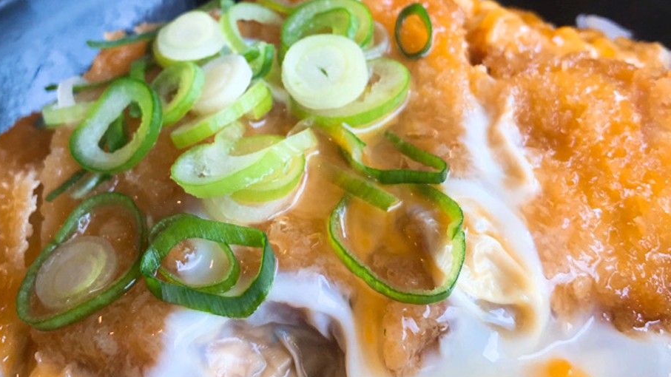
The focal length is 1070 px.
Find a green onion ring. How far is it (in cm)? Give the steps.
Position in the image: (61, 240)
Endpoints: (32, 327), (134, 202)
Size in the image = sqrt((134 - 32)^2 + (327 - 202)^2) = 161 px
Physical size: about 2.2 cm
Depth = focal length * physical size / size in the image = 1070 * 2.2 / 161 = 14.6 cm
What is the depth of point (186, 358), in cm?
14.3
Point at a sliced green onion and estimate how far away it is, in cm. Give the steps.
Position in the image: (234, 168)
Endpoints: (174, 180), (315, 144)
Size in the image = sqrt((315 - 174)^2 + (180 - 144)^2) = 146 px
Physical size: about 2.1 cm
Depth = focal length * physical size / size in the image = 1070 * 2.1 / 146 = 15.4 cm
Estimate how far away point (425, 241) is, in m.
0.147
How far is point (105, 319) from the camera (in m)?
0.146
